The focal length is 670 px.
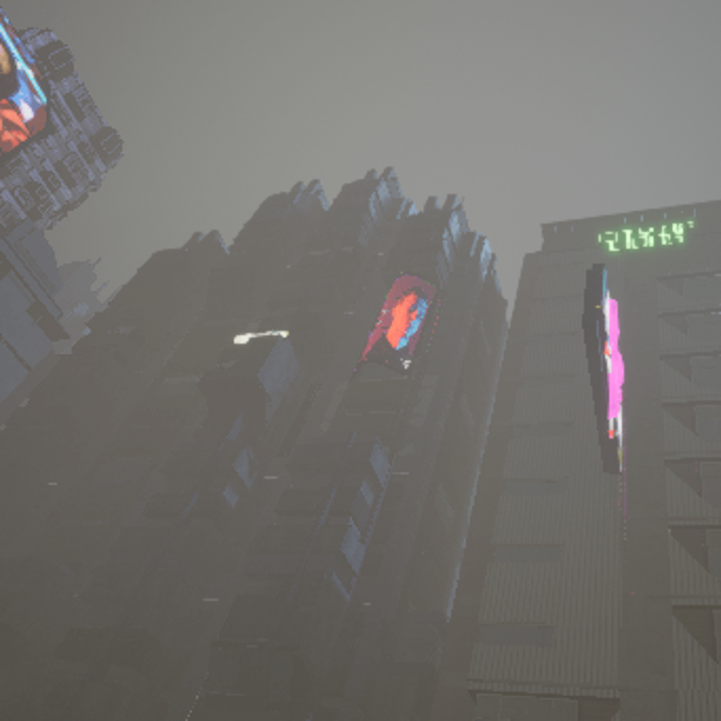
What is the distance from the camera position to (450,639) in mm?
44102

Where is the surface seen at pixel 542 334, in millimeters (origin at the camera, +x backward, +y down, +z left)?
(-62200, -2338, -17385)

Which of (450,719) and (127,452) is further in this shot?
(127,452)

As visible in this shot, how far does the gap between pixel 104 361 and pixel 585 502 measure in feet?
180

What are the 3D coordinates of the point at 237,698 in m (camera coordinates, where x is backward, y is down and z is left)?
(-40.15, 20.38, 7.20)

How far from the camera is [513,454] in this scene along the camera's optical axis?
51469 millimetres

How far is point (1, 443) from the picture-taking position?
70.9 meters

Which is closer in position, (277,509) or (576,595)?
(576,595)

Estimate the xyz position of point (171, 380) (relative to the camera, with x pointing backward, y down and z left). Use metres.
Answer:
(-77.77, 2.68, 19.75)

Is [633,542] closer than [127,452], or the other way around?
[633,542]

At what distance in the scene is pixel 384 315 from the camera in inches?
2846

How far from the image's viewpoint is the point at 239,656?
41.5 meters

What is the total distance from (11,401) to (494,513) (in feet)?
162

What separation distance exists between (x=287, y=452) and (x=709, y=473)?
116ft

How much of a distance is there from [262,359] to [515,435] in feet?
78.1

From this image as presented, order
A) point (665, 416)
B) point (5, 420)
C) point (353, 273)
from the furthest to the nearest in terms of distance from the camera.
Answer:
1. point (353, 273)
2. point (5, 420)
3. point (665, 416)

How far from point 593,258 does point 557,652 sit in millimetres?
44231

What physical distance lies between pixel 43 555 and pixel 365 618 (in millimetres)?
30772

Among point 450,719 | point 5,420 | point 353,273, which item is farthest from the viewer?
point 353,273

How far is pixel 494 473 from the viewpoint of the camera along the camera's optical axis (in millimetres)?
54578

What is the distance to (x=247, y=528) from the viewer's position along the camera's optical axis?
5543 cm

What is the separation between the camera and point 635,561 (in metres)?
40.3

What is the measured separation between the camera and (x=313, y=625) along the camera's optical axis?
41.5 m
